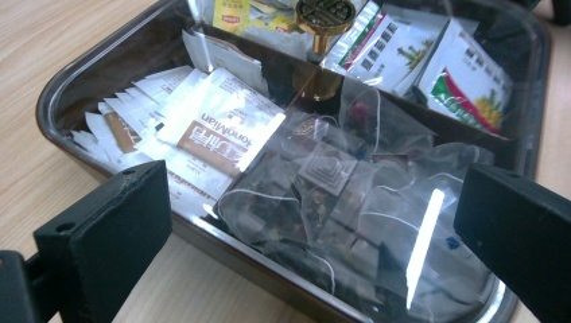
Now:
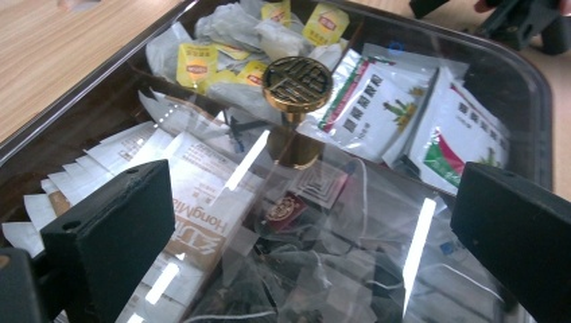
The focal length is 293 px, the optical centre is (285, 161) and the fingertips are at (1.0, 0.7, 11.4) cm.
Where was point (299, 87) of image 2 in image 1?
[327, 14]
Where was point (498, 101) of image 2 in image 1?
[504, 55]
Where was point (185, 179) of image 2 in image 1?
[221, 104]
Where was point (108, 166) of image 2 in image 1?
[152, 96]
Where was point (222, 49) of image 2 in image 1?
[253, 3]
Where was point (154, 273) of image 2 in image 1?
[195, 175]
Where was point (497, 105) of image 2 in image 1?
[503, 58]
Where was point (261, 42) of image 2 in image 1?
out of view
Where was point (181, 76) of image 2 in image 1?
[216, 24]
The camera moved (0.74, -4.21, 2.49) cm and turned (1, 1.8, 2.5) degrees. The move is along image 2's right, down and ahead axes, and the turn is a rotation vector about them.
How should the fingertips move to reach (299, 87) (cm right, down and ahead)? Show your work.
In image 1: (327, 14)
Lens distortion: small
With the camera's turn undone = (327, 14) rotated by (-1, -1.8, -2.5) degrees = (311, 19)
Parallax in y = 19 - 87 = -68 px
Pixels from centre = 19 - 161 = -142 px
Depth = (focal length * move down - pixels from centre * move ahead) / parallax = (293 * (-4.21) - (-142) * 2.49) / (-68) = (-1233.53 - (-353.58)) / (-68) = -879.95 / (-68) = 12.9 cm
Right of the camera = (x - centre x) * depth / focal length = (299 - 285) * 12.9 / 293 = 0.6 cm
Down from the camera = (y - centre y) * depth / focal length = (87 - 161) * 12.9 / 293 = -3.3 cm
Offset = (right, down, depth) - fingertips = (0.6, -3.3, 12.9) - (1.0, 0.7, 11.4) = (-0.4, -4.0, 1.5) cm
Between the fingers? no
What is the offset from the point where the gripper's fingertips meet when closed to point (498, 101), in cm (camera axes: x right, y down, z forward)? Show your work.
In image 1: (504, 55)
Lens distortion: small
With the camera's turn undone = (504, 55) rotated by (-1, -1.8, -2.5) degrees = (484, 54)
Parallax in y = 54 - 101 = -47 px
Pixels from centre = 54 - 161 = -107 px
Depth = (focal length * move down - pixels from centre * move ahead) / parallax = (293 * (-4.21) - (-107) * 2.49) / (-47) = (-1233.53 - (-266.43)) / (-47) = -967.1 / (-47) = 20.6 cm
Right of the camera ~ 15.2 cm
Down from the camera ~ -4.3 cm
Offset = (right, down, depth) - fingertips = (15.2, -4.3, 20.6) - (1.0, 0.7, 11.4) = (14.2, -5.0, 9.2) cm
Between the fingers? no
